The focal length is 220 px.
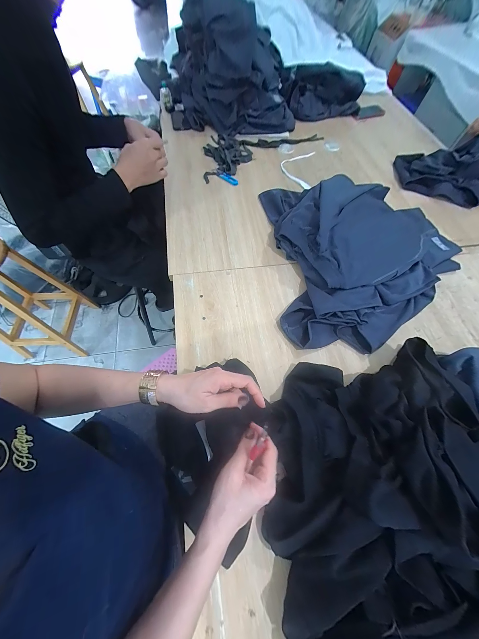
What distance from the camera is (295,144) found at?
0.95 metres

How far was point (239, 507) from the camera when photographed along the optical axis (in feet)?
0.81

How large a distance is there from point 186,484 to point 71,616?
256 mm

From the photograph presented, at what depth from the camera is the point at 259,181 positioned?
0.83 metres

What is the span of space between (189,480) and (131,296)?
127.9 centimetres

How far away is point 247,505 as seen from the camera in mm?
249

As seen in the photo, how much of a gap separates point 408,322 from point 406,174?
1.990ft

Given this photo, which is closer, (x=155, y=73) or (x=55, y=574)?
(x=55, y=574)

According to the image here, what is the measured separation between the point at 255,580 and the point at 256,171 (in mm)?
1093

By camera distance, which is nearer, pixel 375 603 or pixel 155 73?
pixel 375 603

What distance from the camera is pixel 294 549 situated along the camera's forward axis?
0.33m

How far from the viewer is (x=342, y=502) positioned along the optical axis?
1.103 feet

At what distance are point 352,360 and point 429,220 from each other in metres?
0.60

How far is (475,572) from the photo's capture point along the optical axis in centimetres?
29.8

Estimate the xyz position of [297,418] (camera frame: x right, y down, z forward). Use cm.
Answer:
(10.0, 17.7, 39.7)

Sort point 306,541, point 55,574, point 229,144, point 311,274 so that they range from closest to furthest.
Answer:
point 55,574
point 306,541
point 311,274
point 229,144

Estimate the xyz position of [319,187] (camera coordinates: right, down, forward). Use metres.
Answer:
(0.219, -0.366, 0.646)

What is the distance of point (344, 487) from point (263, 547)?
0.17 m

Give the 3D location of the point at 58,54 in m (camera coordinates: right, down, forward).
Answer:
(-0.393, -0.568, 0.485)

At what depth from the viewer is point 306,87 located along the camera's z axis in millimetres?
985

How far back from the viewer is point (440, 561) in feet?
1.01

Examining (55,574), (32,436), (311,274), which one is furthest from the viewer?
(311,274)

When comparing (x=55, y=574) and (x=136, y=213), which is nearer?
(x=55, y=574)
